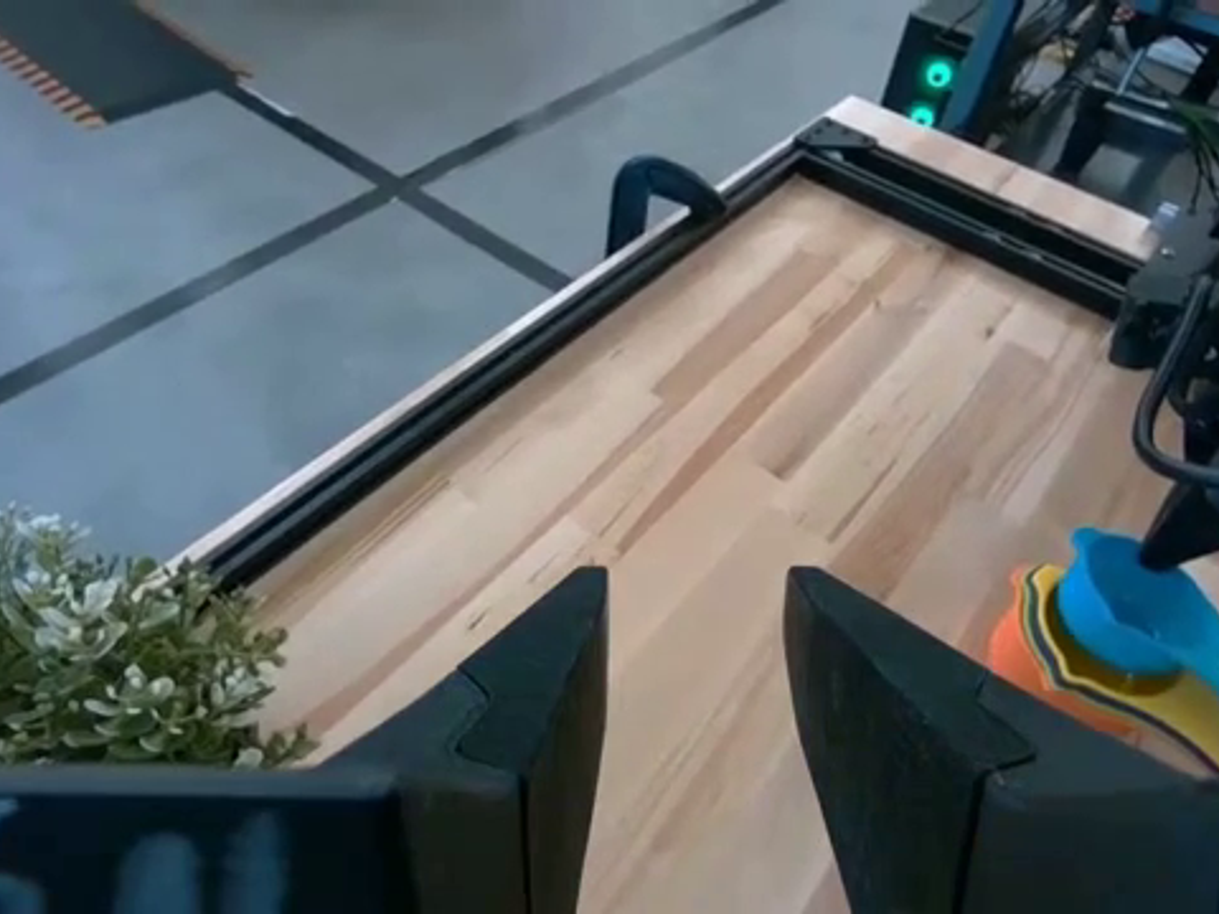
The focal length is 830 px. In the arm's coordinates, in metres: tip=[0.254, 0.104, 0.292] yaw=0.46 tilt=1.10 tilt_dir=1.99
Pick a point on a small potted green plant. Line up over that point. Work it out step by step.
Small potted green plant: pixel (13, 651)
Where the gripper would land: below the picture
Error right in the picture: about -0.152 m
Error up in the picture: about 0.040 m
Picture right, in the arm's axes = (cos(yaw), sin(yaw)) = (cos(0.46), sin(0.46)) = (0.896, 0.444)
Picture up, in the arm's axes = (-sin(yaw), cos(yaw)) = (-0.444, 0.896)
Move = error right * picture right + error up * picture up = -0.152 * (0.896, 0.444) + 0.040 * (-0.444, 0.896) = (-0.154, -0.032) m
New position = tip + move = (0.254, 0.104) + (-0.154, -0.032) = (0.100, 0.072) m
Distance to move = sqrt((-0.154)^2 + (-0.032)^2) = 0.157 m
Lined up before moving (within 0.02 m)? 0.157 >= 0.02, so no
